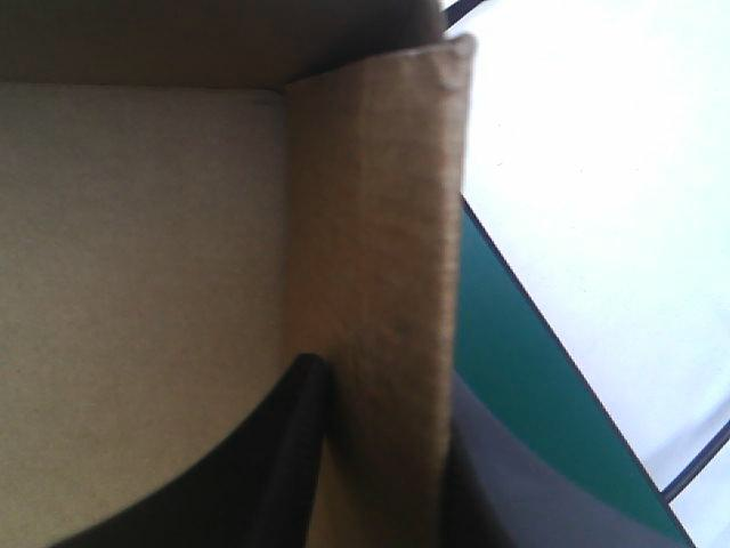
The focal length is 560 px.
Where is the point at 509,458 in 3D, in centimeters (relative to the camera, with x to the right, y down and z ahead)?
(2.1, 3.0, 8.1)

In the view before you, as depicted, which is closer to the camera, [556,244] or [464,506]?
[464,506]

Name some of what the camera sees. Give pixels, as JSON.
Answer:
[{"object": "tray wall", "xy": [376, 206]}]

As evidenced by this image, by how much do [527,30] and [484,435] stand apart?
0.627ft

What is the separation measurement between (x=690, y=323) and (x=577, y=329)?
5.5 cm

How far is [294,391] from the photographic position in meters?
0.099

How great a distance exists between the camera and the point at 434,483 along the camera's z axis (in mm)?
87

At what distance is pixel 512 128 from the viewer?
0.235m

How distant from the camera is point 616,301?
25.2cm

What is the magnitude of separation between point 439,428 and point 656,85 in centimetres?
21.4

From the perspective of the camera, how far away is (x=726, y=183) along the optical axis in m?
0.251

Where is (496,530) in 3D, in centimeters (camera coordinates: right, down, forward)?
(1.5, 3.1, 6.3)

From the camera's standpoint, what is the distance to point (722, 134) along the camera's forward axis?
247 mm

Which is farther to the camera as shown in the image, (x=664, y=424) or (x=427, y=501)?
(x=664, y=424)

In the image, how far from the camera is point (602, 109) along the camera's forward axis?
23.9cm

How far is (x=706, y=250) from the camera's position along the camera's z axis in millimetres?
255

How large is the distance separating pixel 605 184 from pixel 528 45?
0.222 ft
